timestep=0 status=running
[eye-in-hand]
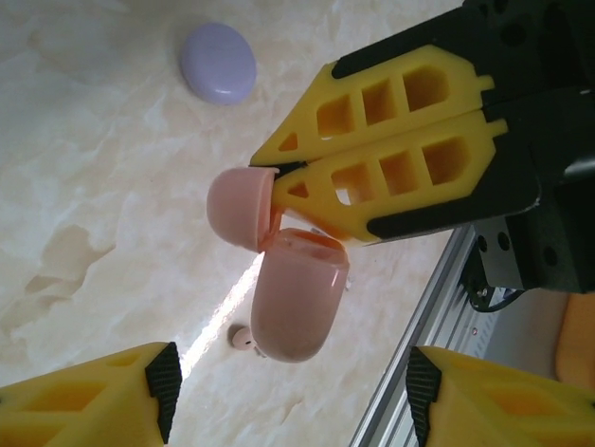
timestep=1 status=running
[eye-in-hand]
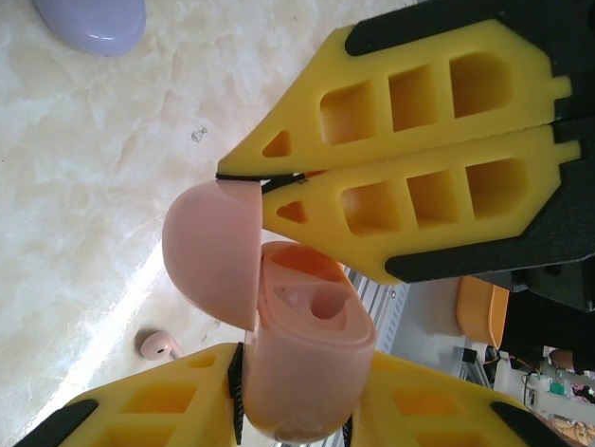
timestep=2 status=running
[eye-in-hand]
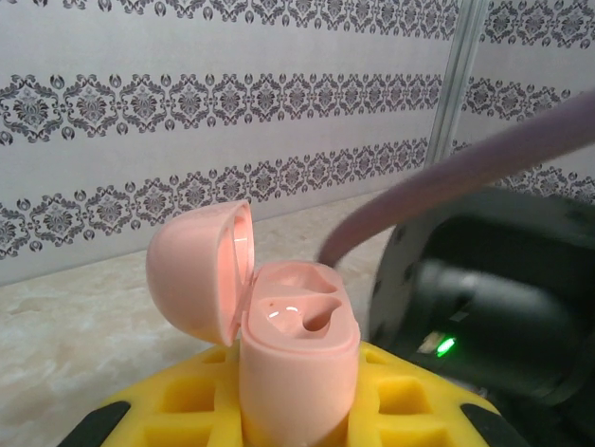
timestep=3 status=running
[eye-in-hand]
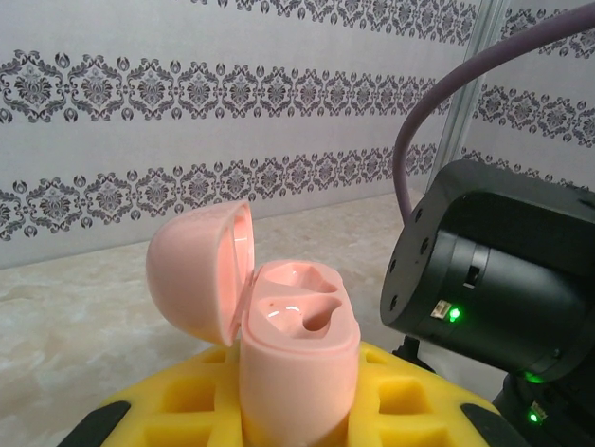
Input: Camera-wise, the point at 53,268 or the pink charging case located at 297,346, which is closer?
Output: pink charging case located at 297,346
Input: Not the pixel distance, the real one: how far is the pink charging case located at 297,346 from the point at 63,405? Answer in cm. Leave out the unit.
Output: 32.4
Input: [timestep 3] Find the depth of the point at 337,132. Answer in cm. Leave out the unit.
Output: 64.8
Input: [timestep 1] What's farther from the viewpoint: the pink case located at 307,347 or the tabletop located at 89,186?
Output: tabletop
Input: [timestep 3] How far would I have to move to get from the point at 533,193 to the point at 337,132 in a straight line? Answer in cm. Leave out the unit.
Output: 54.0
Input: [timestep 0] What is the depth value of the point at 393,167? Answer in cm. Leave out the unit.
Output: 10.0
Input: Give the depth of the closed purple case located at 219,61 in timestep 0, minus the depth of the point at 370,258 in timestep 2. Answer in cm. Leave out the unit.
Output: -33.2
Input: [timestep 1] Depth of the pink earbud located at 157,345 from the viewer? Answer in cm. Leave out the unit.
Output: 20.9
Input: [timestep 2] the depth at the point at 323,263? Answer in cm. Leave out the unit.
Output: 9.9
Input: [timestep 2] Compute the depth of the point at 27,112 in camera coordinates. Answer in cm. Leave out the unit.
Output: 39.4
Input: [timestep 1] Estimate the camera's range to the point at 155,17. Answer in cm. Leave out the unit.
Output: 21.1
